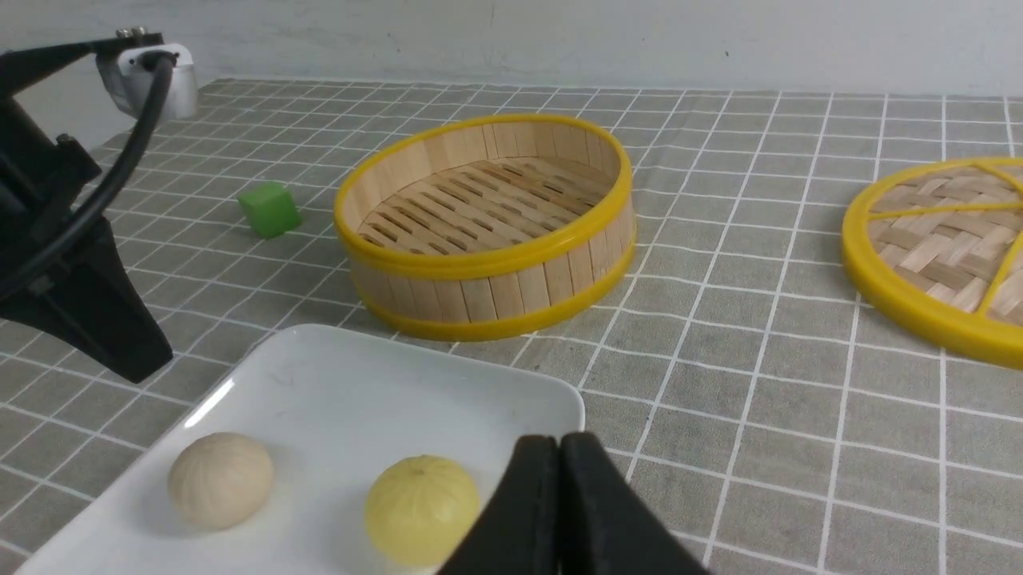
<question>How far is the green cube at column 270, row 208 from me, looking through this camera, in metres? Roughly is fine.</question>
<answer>About 0.63 m from the camera.</answer>
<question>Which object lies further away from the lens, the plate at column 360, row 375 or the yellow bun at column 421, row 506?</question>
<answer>The more distant is the plate.</answer>
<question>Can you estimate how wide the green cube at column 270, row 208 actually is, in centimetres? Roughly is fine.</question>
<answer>4 cm</answer>
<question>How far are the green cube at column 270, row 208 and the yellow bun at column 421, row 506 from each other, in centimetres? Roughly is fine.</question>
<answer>I get 39 cm.</answer>
